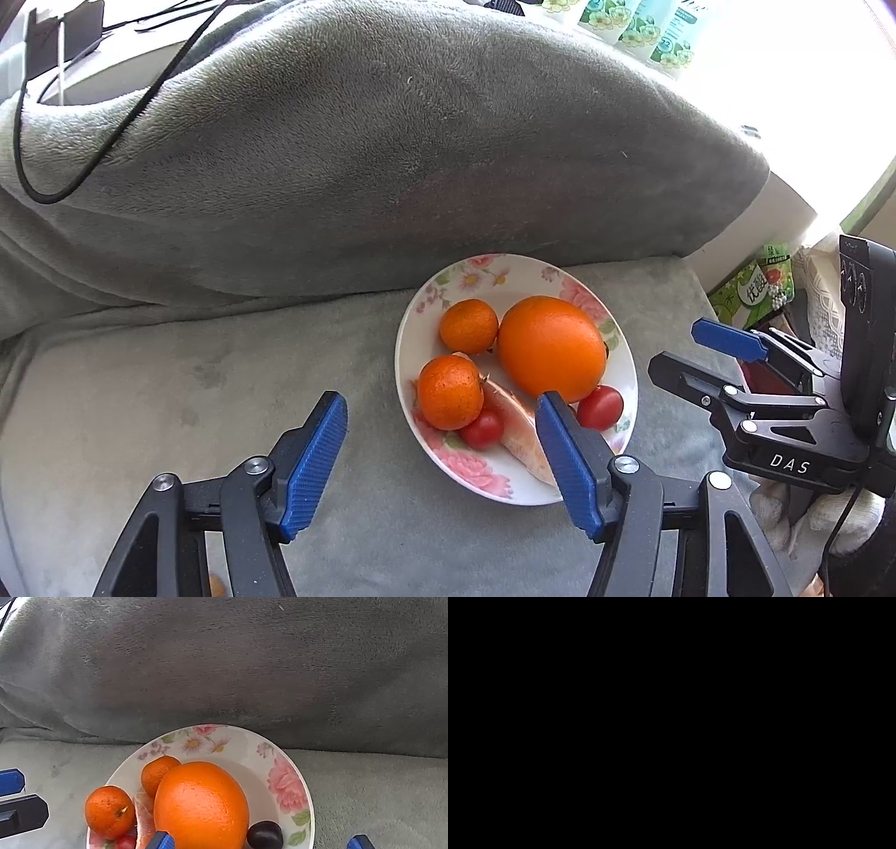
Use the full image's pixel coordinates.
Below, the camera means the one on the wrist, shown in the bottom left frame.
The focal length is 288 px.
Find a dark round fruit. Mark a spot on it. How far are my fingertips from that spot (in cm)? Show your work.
Where the fingertips would meet: pixel (260, 842), depth ≈ 12.9 cm
Dark round fruit: pixel (265, 836), depth ≈ 18.0 cm
Ahead = object depth - fingertip depth = 18.0 - 12.9 = 5.1 cm
Right of the fingertips ≈ 0.3 cm
Down from the fingertips ≈ 1.1 cm
Distance = √(ahead² + right² + down²) = √(5.1² + 0.3² + 1.1²) = 5.2 cm
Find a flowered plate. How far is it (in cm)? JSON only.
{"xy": [251, 771], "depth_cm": 22.6}
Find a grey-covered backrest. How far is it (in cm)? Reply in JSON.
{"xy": [303, 632], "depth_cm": 15.5}
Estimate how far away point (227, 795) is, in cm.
17.4
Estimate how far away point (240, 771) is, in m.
0.231
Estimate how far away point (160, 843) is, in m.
0.103
